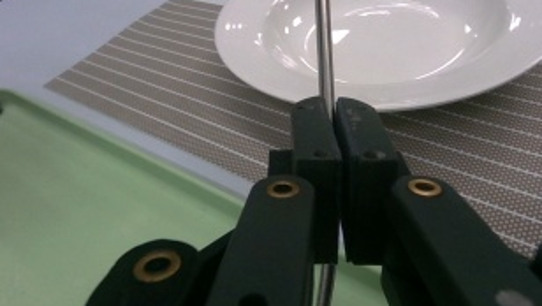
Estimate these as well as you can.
Compute the depth of the spot at pixel (57,21) in camera coordinates. Round it.
=> Around 16 inches
I need to know which is nearer the camera, the spot at pixel (456,97) or the spot at pixel (308,85).
=> The spot at pixel (456,97)
Estimate the distance from the camera to the spot at pixel (305,62). Round it.
=> Around 10 inches
Please give distance of the spot at pixel (57,21) from the spot at pixel (305,62). Round it.
=> Around 11 inches
How far does the spot at pixel (34,18) lie from the point of view of this shot? Round it.
=> Around 17 inches
Are the camera and the spot at pixel (87,225) more than 5 inches apart? (Y/N)
=> Y
what is distance of the spot at pixel (241,58) to the camera
Round it.
=> Around 9 inches
